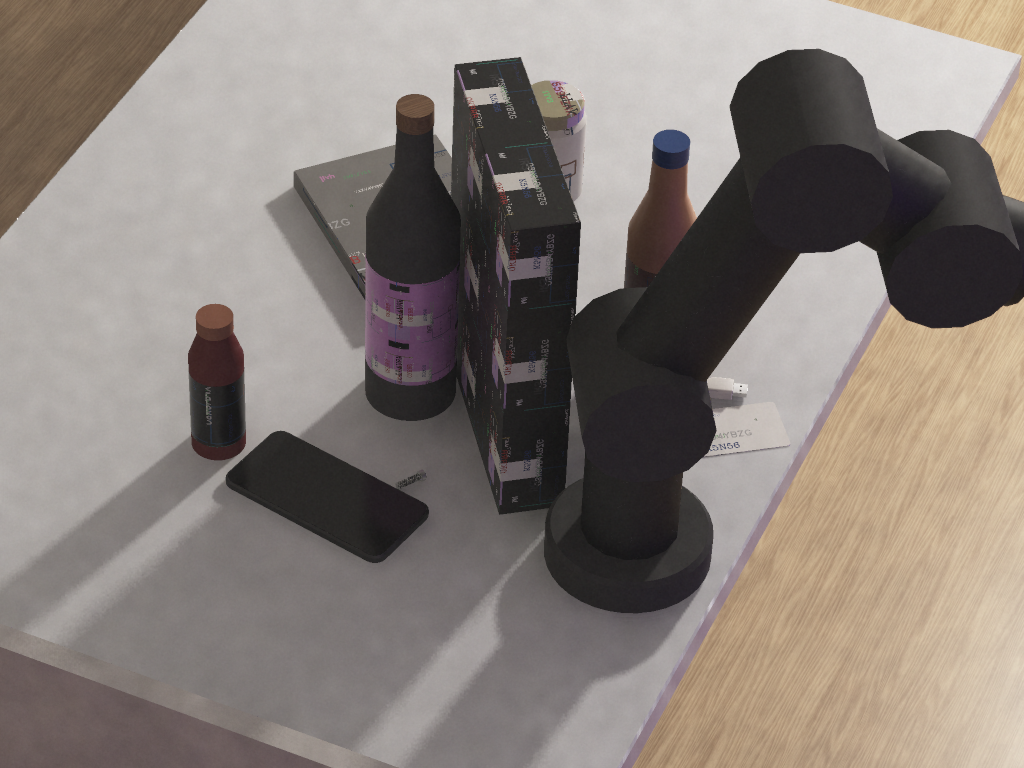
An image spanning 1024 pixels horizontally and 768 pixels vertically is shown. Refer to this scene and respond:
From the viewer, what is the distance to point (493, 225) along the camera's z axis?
2.699 m

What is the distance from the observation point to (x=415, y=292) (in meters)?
2.817

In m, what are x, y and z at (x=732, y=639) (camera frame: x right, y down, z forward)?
(0.239, 0.277, 3.820)

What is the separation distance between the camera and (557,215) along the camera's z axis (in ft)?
8.679

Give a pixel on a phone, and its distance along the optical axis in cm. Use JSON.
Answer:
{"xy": [327, 496], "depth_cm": 283.3}

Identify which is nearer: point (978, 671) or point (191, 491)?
point (191, 491)

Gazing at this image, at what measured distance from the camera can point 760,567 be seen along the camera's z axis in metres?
3.902

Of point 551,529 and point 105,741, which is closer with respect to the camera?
point 105,741

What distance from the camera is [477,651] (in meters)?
2.724

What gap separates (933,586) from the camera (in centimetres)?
388.9

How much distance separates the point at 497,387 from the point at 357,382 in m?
0.212

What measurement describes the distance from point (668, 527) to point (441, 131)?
595mm

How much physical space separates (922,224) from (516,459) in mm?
419

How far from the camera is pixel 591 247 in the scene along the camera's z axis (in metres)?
3.083

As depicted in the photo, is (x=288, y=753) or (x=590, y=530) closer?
(x=288, y=753)

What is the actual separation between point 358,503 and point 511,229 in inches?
12.35

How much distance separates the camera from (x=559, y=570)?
9.066ft

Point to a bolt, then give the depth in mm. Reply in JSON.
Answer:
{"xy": [412, 479], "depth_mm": 2853}

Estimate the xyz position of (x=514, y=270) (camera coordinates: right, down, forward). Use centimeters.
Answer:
(0.2, -8.6, 265.9)
